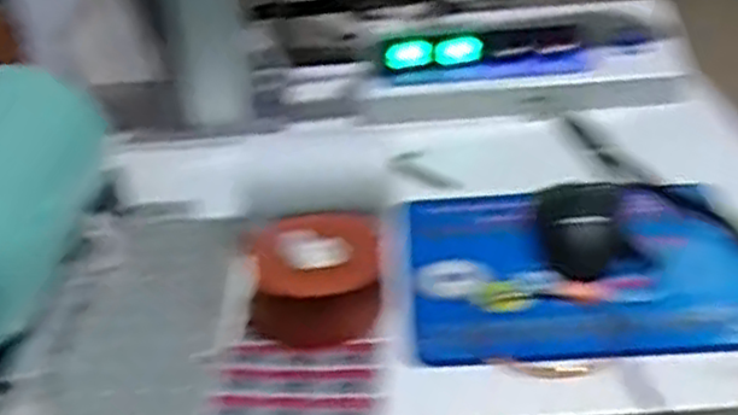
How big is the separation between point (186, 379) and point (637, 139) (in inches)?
17.82

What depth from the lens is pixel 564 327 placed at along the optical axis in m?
0.584

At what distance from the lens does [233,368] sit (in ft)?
1.822

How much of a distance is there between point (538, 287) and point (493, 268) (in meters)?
0.037

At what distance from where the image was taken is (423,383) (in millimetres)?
546

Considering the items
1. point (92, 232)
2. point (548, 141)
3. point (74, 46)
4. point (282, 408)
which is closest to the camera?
point (282, 408)

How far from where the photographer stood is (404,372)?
55.0 cm

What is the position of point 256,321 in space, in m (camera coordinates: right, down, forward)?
(-0.082, 0.082, 0.620)

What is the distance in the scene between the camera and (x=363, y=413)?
538 mm

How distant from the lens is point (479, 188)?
768 millimetres

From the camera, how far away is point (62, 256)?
614 mm

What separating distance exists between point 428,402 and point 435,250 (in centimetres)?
15.5

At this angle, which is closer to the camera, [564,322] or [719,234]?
[564,322]

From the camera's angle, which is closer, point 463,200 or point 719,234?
point 719,234

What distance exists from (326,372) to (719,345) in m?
0.254

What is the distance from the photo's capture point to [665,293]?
0.611 m

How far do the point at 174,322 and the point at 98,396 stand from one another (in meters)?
0.080

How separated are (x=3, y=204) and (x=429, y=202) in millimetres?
334

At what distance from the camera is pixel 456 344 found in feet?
1.884

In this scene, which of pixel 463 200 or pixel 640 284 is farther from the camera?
pixel 463 200

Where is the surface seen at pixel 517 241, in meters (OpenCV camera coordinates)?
(0.117, 0.027, 0.676)

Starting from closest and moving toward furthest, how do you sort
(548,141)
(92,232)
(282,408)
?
(282,408) → (92,232) → (548,141)

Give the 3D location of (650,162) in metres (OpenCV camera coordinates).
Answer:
(0.243, -0.039, 0.747)
